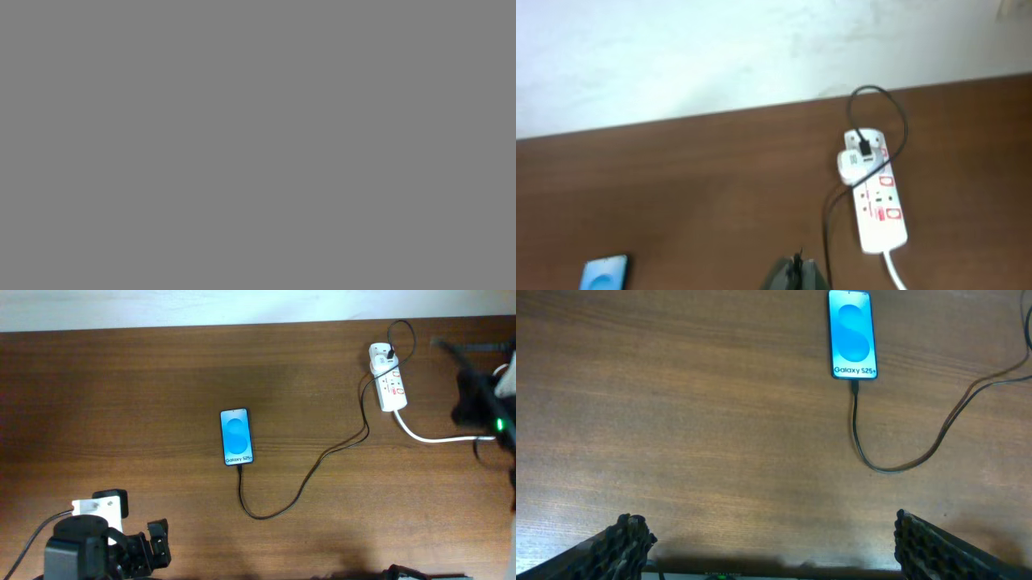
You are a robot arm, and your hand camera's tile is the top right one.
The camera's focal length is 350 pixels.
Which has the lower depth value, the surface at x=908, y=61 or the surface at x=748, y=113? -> The surface at x=908, y=61
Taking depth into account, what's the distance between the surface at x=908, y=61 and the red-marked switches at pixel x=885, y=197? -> 26.2 cm
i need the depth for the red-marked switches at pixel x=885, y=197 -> 51.1 cm
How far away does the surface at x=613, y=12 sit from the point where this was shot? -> 56.4 cm
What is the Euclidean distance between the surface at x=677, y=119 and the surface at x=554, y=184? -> 27.2 cm
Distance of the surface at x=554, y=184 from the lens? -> 72.4 cm
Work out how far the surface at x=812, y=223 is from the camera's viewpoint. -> 54.6 cm
